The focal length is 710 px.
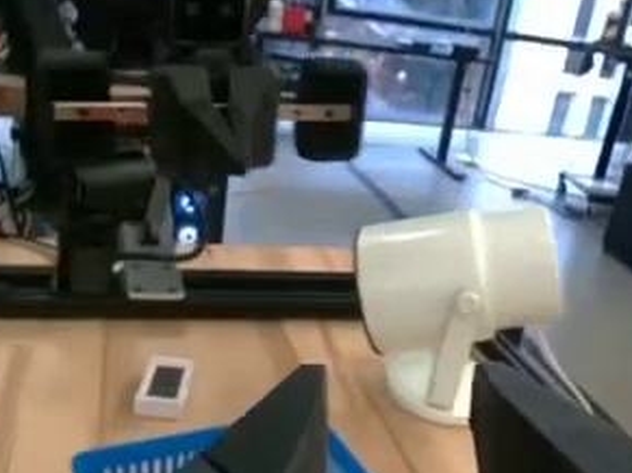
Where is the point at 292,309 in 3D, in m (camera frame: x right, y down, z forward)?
(-0.022, 0.071, 0.687)

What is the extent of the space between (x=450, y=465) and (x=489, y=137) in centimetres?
440.2

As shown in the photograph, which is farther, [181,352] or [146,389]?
[181,352]

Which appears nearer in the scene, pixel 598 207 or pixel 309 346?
pixel 309 346

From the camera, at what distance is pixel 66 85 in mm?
384

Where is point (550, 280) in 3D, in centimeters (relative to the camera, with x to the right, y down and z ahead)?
(18.1, 3.5, 53.6)

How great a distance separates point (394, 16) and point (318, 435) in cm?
445.3

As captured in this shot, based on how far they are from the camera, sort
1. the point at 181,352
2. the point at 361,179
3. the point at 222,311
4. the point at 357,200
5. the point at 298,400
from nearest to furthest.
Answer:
1. the point at 298,400
2. the point at 181,352
3. the point at 222,311
4. the point at 357,200
5. the point at 361,179

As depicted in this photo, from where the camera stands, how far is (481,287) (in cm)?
52.4

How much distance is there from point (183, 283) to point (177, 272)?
0.52 inches

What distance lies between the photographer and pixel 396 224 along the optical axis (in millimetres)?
562

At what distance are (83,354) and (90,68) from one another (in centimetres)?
27.7

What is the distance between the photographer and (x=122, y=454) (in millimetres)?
396

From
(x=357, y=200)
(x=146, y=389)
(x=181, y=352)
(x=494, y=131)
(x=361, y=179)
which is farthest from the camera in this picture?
(x=494, y=131)

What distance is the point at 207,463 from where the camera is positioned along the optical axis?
0.236ft

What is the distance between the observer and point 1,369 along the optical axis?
1.783ft

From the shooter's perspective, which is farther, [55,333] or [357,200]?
[357,200]

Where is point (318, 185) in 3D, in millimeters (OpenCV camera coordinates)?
(16, -249, 3528)

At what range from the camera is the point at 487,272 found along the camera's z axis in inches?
20.73

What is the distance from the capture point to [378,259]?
542 millimetres

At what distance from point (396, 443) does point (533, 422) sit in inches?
18.15

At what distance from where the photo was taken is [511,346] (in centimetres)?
65.9

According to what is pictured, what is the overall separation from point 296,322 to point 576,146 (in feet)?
14.409
